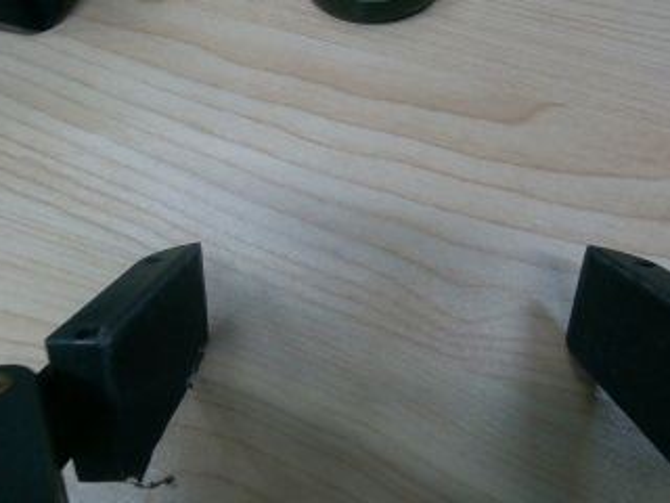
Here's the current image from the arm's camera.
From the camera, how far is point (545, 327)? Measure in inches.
4.0 inches.
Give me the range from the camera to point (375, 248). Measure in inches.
4.4 inches.
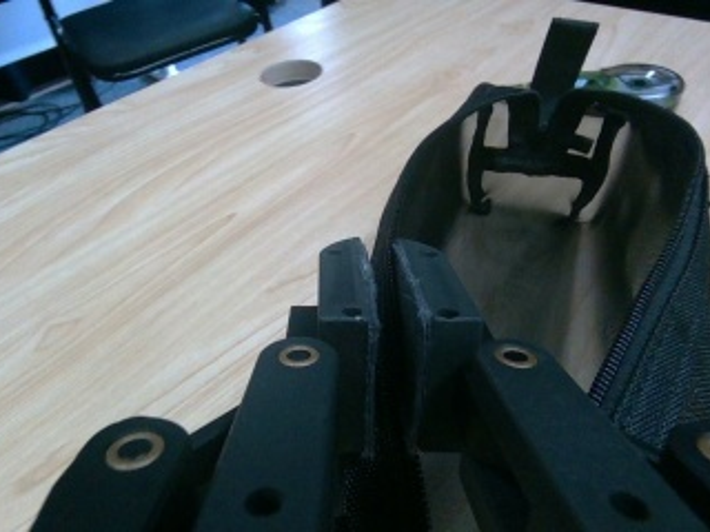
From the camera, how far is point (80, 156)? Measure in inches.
12.4 inches.
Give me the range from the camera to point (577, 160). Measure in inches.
8.3 inches.
